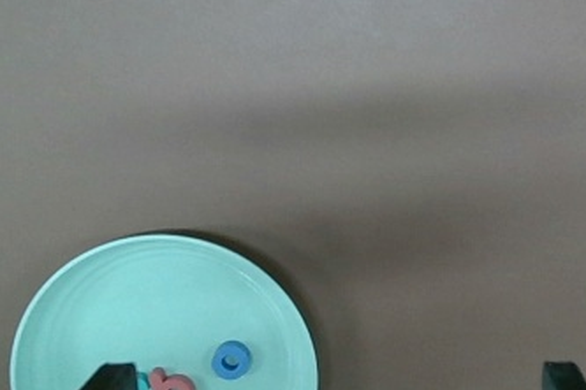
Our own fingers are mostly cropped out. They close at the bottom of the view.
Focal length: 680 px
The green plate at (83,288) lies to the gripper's left.
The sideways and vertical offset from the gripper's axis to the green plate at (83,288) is 19.0 cm left and 7.5 cm down.
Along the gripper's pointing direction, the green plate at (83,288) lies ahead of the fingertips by 27.9 cm.
